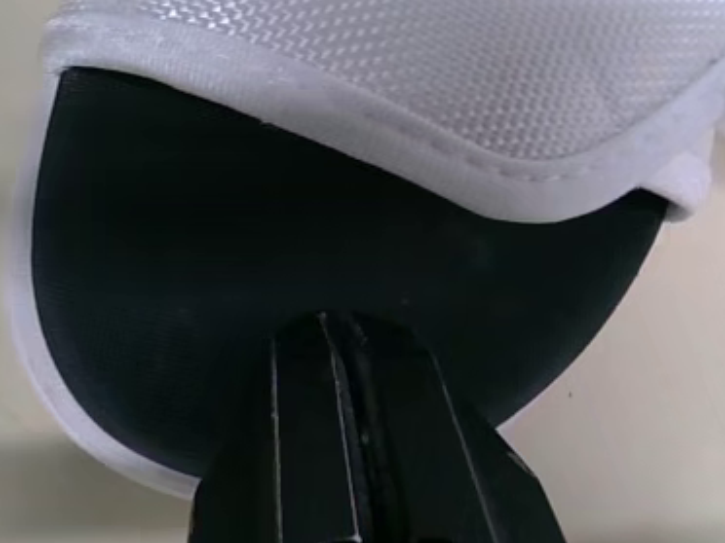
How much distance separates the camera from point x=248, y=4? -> ~8.8cm
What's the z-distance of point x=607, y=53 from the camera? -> ~9.8cm
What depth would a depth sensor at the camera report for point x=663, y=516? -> ~12.6cm
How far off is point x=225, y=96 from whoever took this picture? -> ~8.9cm
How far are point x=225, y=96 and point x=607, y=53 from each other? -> ~4.7cm
